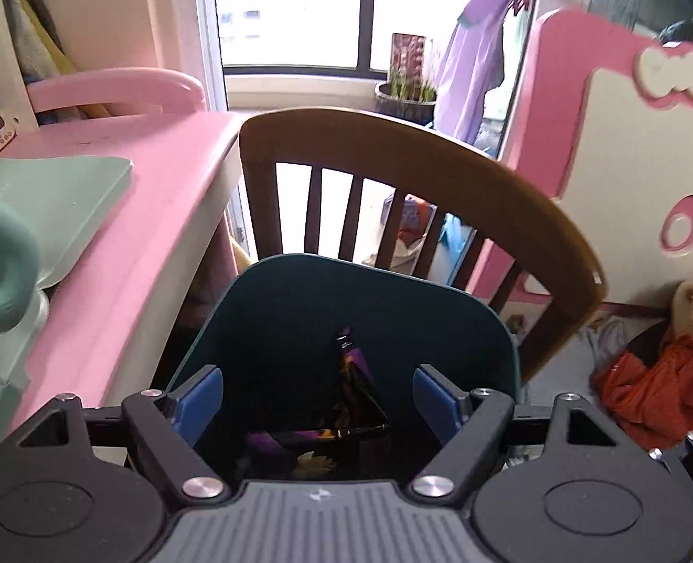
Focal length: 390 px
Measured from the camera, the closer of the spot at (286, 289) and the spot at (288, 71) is the spot at (286, 289).
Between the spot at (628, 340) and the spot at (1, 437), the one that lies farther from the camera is the spot at (628, 340).
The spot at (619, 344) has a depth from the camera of 55.1 cm.
